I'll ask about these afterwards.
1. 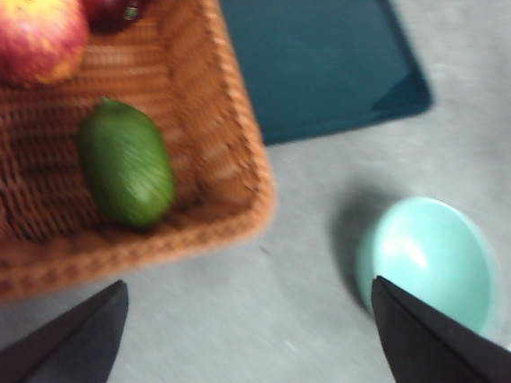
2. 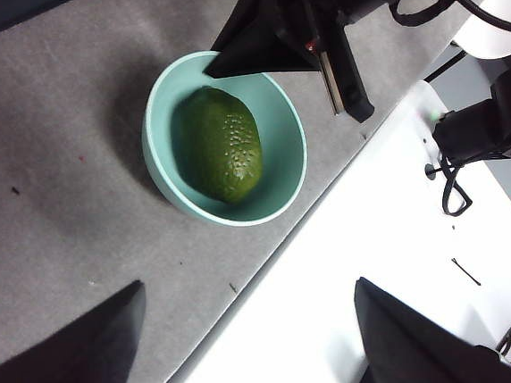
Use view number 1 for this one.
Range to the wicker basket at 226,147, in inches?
11.5

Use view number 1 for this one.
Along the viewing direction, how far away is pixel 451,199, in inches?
16.7

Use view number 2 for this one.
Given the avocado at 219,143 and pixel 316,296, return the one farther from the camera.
pixel 316,296

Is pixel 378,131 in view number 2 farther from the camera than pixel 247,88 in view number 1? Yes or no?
Yes

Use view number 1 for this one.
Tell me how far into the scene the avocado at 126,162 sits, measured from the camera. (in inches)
9.5

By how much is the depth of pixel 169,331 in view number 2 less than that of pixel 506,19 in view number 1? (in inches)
11.5

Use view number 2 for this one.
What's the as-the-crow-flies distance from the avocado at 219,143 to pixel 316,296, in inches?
6.5

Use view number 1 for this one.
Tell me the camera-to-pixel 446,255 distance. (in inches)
14.5

